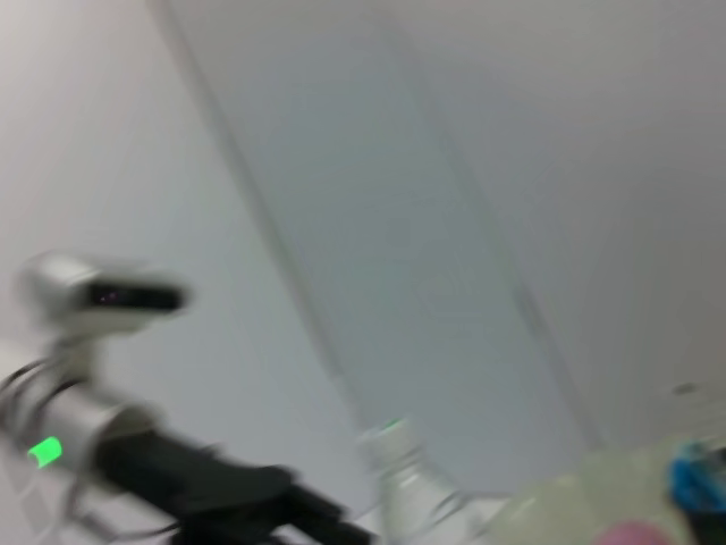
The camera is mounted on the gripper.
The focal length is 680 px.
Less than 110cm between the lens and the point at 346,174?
yes
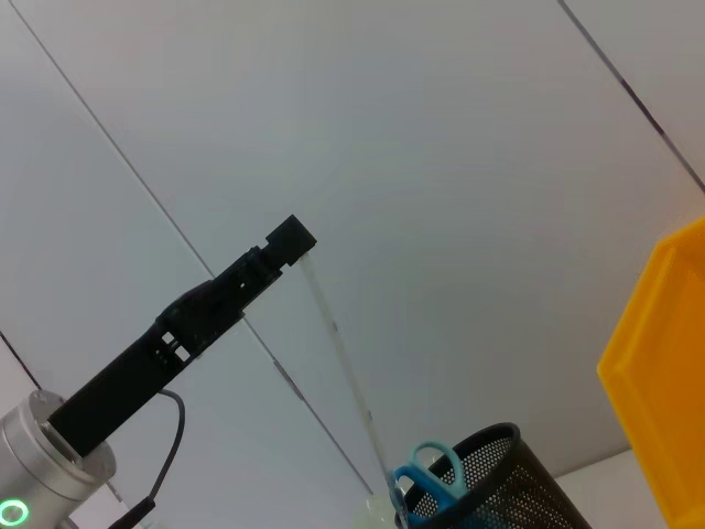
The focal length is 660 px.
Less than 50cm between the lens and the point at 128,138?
no
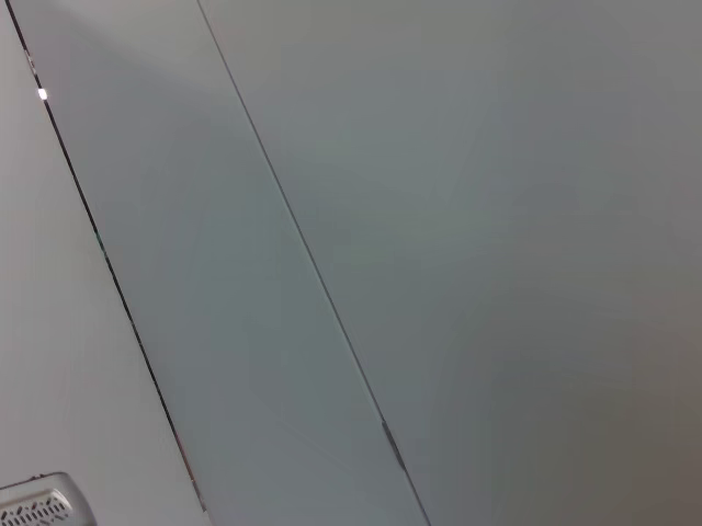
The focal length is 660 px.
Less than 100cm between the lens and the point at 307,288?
yes
